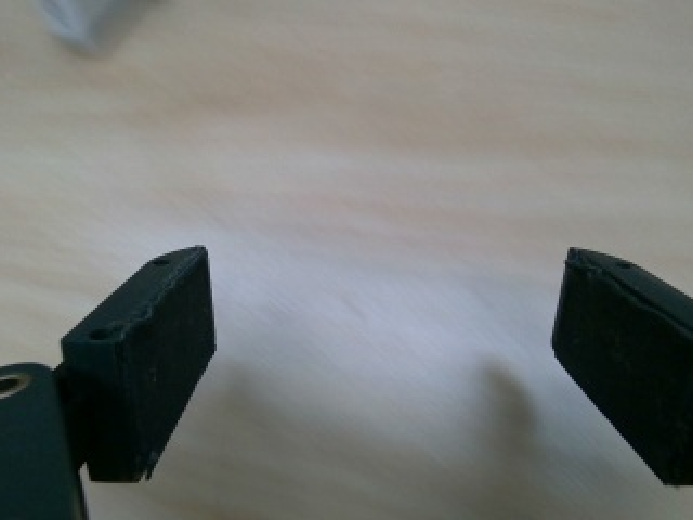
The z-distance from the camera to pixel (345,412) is 0.118 m.
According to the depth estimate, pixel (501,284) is 0.133 m from the camera.
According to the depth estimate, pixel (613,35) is 0.177 m from the camera.
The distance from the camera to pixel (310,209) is 0.144 m.
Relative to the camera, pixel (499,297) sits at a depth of 0.131 m.
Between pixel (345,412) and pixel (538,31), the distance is 0.157 m.
